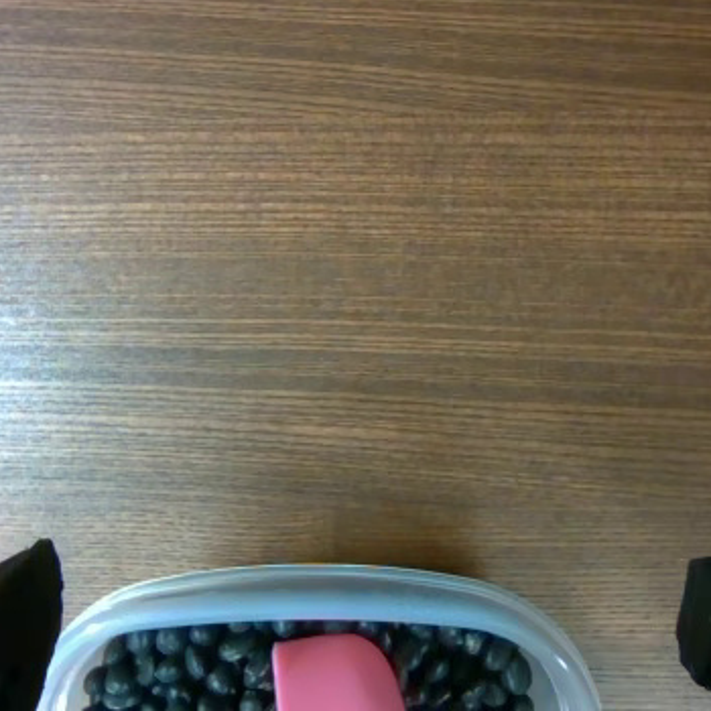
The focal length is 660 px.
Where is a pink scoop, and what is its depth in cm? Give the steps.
Position in the image: (336, 677)
Edges: (275, 672), (391, 672)
Size in the image = 391 - 275 = 116 px
Actual size ≈ 3.4 cm
Distance = focal length × actual size / size in the image = 660 × 3.4 / 116 = 19.3 cm
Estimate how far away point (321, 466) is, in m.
0.25
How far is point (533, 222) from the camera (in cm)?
24.7
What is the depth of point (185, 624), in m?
0.18
